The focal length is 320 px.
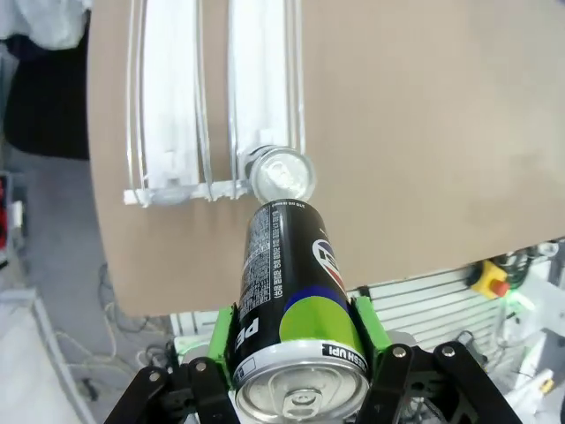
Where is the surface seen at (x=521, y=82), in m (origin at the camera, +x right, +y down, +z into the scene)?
(0.454, -0.257, 0.452)

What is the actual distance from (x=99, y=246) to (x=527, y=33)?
1595 mm

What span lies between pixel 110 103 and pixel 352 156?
13.06 inches

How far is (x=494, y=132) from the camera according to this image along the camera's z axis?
18.29 inches

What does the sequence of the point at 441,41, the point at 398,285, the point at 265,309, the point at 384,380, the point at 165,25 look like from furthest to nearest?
the point at 398,285 > the point at 441,41 > the point at 165,25 > the point at 265,309 > the point at 384,380

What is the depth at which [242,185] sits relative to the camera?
0.404m

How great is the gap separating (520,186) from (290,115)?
18.47 inches

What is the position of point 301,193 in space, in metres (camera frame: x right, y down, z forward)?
(0.016, -0.021, 0.275)

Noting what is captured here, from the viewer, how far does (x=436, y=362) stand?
0.090 meters

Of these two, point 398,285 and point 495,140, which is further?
point 398,285

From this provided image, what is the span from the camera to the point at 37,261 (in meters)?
1.183

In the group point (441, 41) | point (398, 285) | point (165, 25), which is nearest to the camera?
point (165, 25)

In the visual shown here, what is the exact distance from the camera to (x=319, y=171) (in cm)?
42.7

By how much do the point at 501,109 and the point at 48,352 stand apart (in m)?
1.961

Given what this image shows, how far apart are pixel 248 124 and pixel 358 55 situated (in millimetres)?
183

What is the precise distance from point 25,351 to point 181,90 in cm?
148.6

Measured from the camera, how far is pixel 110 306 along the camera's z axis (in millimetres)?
1286

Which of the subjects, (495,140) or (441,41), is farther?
(495,140)

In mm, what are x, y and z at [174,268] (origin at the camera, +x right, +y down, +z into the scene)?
(-149, 71, 422)

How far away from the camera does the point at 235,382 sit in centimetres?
10.2

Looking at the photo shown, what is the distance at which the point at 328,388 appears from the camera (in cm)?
10.2

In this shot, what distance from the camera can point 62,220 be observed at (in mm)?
1179

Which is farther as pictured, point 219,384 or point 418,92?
point 418,92
